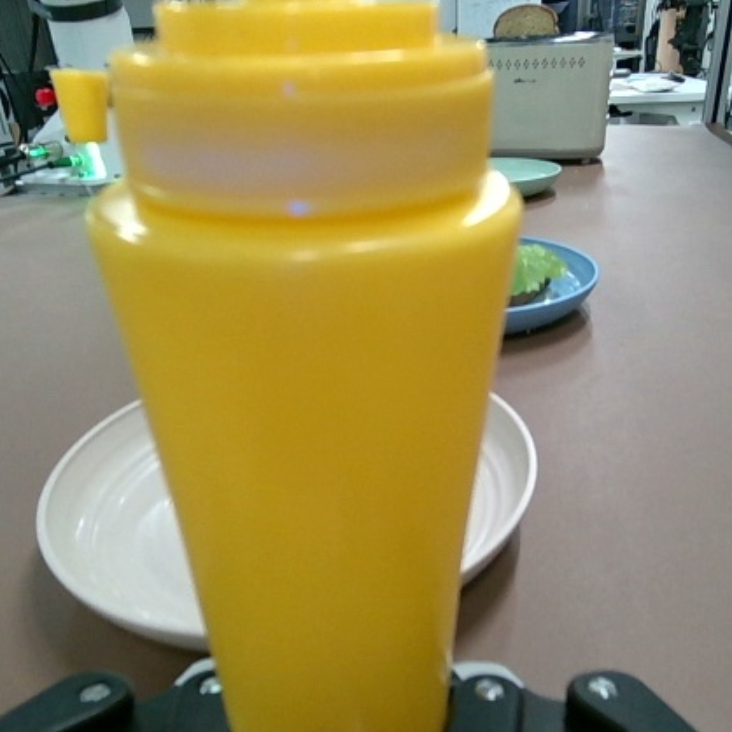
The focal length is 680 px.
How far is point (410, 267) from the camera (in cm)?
6.5
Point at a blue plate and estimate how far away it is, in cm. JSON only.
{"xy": [566, 291], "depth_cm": 48.5}
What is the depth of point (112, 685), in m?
0.11
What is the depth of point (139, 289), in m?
0.07
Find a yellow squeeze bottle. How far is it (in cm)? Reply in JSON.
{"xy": [307, 233], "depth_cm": 6.2}
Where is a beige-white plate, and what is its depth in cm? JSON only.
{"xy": [107, 531], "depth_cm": 26.9}
